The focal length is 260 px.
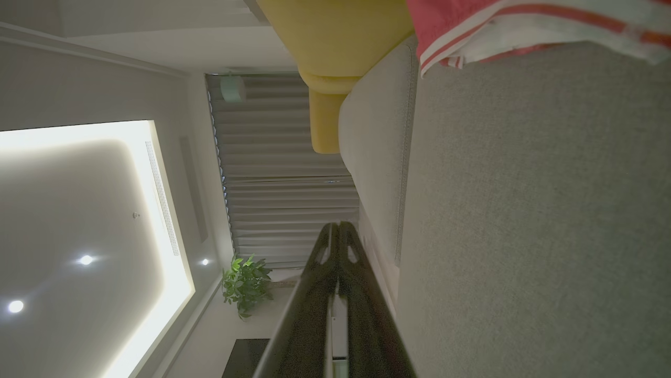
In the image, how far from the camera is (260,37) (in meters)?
1.73

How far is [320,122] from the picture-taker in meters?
2.73

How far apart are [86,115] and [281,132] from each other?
2031 millimetres

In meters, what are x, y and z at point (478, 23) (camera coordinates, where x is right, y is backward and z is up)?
(0.074, -0.130, 0.097)

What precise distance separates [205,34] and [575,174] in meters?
2.15

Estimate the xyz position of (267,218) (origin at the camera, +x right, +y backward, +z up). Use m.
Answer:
(-1.061, -3.975, -0.122)

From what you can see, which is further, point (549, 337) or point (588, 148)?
point (549, 337)

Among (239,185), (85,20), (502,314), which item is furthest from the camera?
(239,185)

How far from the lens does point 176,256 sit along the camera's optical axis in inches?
126.63

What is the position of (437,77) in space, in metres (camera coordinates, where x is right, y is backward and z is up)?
(0.110, -0.278, 0.143)

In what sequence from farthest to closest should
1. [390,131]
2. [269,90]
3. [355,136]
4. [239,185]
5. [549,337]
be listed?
[239,185] → [269,90] → [355,136] → [390,131] → [549,337]

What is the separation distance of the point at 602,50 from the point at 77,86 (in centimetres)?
282.8

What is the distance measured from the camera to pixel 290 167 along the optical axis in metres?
3.70

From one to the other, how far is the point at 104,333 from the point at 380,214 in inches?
114.65

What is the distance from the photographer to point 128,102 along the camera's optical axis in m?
2.37

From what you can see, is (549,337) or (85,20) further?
(85,20)

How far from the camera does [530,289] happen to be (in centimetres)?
15.0

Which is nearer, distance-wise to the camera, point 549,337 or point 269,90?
point 549,337

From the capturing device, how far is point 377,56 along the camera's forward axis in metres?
0.86

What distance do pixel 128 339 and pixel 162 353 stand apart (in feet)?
1.40

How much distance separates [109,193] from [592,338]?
121.73 inches

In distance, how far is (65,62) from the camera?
1.74m

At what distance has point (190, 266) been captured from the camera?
3470 mm
